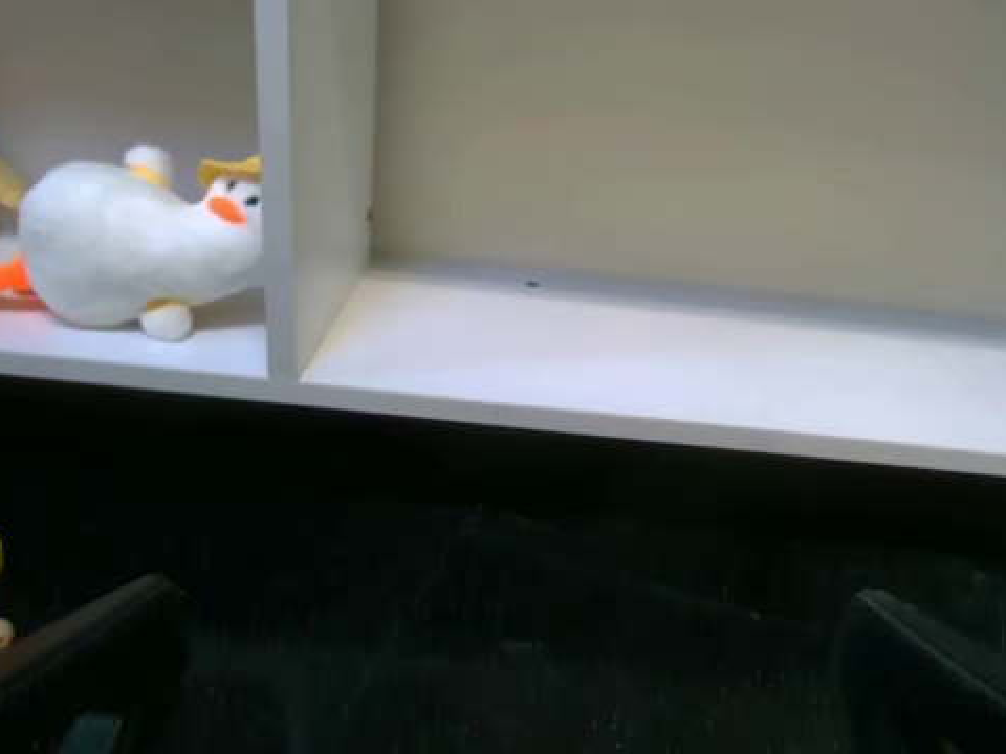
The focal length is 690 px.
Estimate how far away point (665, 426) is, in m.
0.318
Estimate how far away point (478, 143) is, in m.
0.441
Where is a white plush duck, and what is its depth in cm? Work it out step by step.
Position in the image: (135, 254)
Edge pixels: (76, 321), (94, 163)
Size in pixels = √((94 - 76)² + (321 - 163)²) = 159 px
True size ≈ 7.3 cm
Depth = focal length × true size / size in pixels = 690 × 7.3 / 159 = 31.7 cm
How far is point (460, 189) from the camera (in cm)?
45.5
